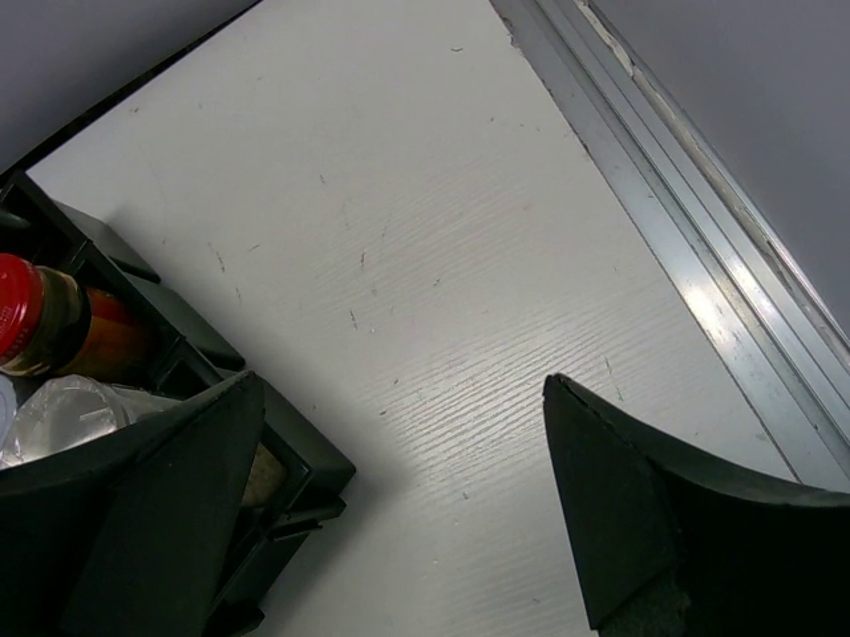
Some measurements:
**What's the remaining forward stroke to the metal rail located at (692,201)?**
I'd say 18.5 cm.

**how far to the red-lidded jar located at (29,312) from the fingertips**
That's about 22.9 cm.

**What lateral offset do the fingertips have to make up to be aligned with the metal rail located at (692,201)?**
About 17.2 cm right, I think.

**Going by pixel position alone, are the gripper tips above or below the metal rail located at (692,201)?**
In the image, the gripper tips are below the metal rail located at (692,201).

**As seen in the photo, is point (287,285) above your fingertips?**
Yes.

